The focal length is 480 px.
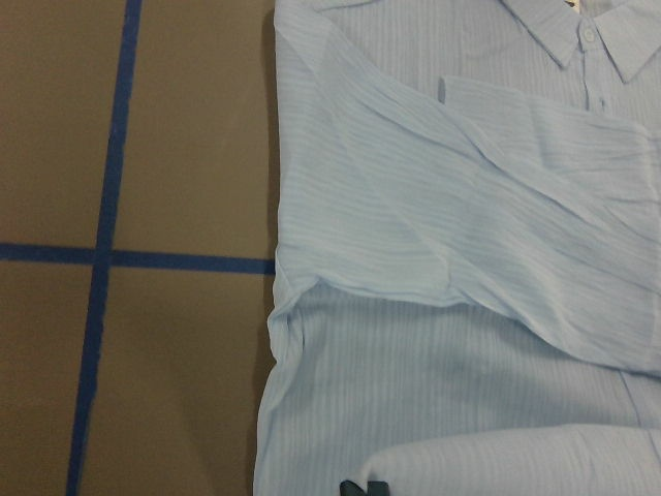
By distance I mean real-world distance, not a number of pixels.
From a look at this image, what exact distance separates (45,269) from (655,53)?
0.531m

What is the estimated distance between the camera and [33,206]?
282 mm

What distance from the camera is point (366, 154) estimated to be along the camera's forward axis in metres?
0.346

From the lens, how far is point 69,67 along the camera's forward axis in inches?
12.05

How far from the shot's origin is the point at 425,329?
32.2 cm

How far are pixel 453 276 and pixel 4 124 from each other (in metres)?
0.300

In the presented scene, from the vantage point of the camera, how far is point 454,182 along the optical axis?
358mm

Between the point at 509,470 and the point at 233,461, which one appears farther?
the point at 233,461

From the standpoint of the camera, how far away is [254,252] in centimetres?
30.9

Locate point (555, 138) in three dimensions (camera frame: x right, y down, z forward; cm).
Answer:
(18.3, -9.1, 39.1)

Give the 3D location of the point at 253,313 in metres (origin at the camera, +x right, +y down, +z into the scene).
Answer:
(-0.048, 0.039, 0.299)

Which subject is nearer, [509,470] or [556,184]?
[509,470]

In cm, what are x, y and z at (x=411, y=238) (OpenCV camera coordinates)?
(5.7, -0.9, 33.9)

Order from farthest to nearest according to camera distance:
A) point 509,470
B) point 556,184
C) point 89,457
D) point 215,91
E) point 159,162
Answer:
point 556,184 → point 215,91 → point 159,162 → point 89,457 → point 509,470

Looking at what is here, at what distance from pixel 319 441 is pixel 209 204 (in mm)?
163

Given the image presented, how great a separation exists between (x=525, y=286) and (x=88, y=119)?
311 mm

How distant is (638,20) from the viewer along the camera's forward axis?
0.443 meters

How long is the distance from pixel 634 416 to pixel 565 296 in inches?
3.90

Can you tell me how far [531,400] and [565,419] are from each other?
2.9 centimetres

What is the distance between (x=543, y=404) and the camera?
0.331 meters

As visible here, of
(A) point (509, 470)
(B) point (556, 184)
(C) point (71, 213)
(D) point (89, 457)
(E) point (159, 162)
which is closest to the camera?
(A) point (509, 470)

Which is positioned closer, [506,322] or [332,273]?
[332,273]

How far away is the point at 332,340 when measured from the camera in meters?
0.305
